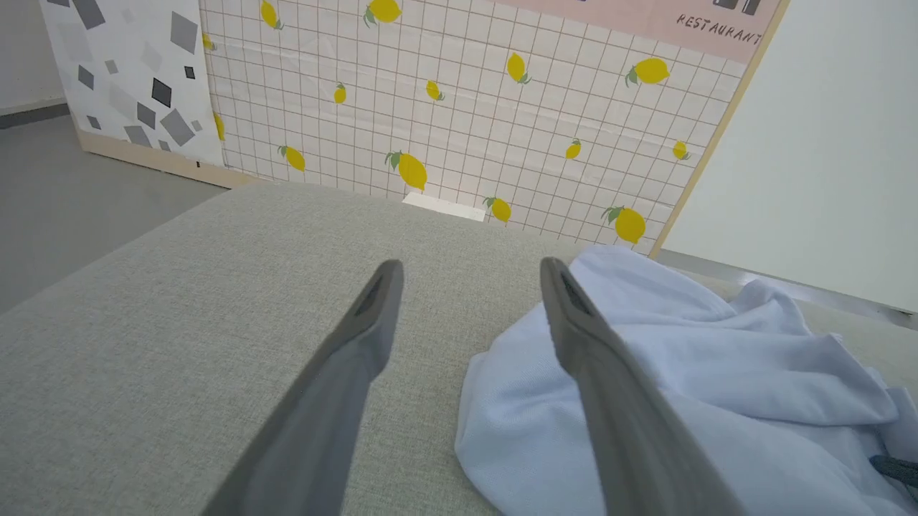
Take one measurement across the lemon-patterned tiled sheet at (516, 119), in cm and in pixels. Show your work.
Physical size ≈ 125.1 cm
Edges: (208, 52), (698, 159)
Size in the image = √((698 − 208)² + (159 − 52)²) = 502 px
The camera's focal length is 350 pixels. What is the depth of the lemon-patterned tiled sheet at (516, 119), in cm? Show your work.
Distance = focal length × physical size ÷ size in the image = 350 × 125.1 ÷ 502 = 87.2 cm
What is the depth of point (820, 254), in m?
1.029
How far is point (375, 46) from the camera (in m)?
0.811
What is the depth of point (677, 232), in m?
1.079
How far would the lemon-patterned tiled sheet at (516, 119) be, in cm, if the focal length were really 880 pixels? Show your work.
Distance = focal length × physical size ÷ size in the image = 880 × 125.1 ÷ 502 = 219.3 cm
